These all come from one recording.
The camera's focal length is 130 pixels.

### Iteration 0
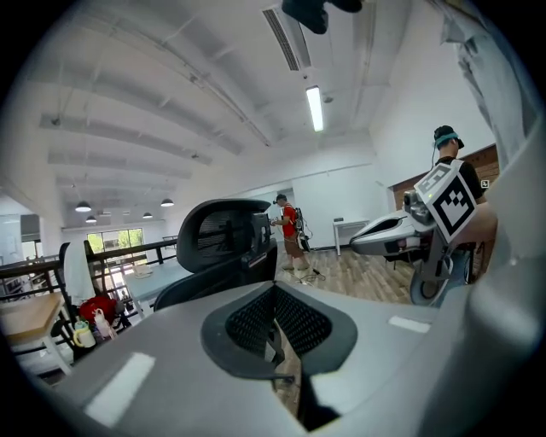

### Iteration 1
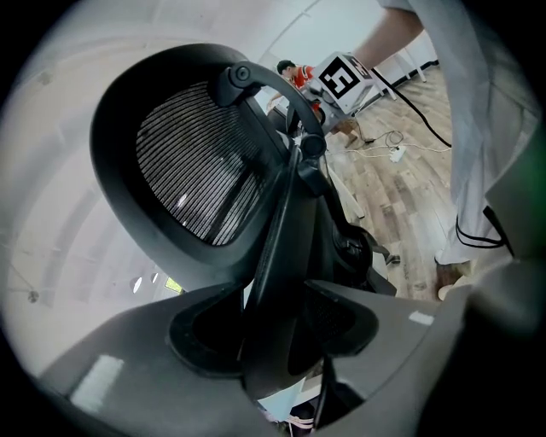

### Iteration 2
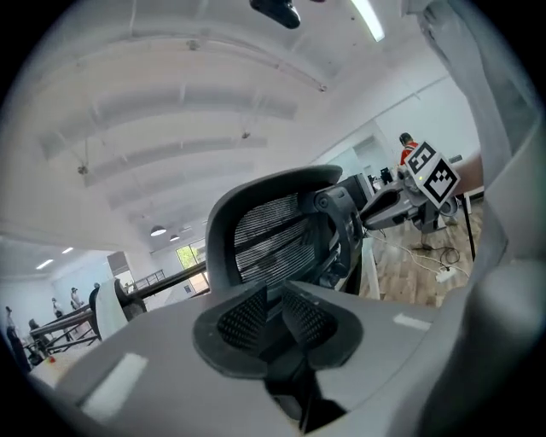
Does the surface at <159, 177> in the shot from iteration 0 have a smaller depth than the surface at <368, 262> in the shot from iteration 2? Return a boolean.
False
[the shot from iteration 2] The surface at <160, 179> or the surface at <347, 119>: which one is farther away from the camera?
The surface at <160, 179>.
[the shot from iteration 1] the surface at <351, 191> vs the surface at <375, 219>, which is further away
The surface at <351, 191>.
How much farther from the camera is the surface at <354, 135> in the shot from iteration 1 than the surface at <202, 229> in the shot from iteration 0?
4.9 ft.
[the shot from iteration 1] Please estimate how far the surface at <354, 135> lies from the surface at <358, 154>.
2.0 ft.
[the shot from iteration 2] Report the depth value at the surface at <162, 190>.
11.2 ft.
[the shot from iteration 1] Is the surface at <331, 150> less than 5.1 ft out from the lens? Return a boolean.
False
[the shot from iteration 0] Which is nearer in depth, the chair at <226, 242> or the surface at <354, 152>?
The chair at <226, 242>.
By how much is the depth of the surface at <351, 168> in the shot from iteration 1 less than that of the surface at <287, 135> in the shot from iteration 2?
6.5 ft.
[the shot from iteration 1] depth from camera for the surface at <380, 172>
3.6 ft.
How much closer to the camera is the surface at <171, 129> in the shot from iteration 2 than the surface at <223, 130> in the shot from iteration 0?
3.2 ft.
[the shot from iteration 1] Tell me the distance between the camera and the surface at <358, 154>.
4.9 ft.
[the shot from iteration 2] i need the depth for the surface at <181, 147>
8.5 ft.
